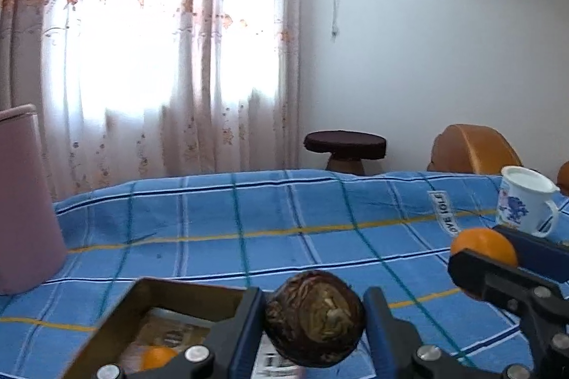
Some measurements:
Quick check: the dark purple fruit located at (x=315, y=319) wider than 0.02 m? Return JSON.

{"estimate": true}

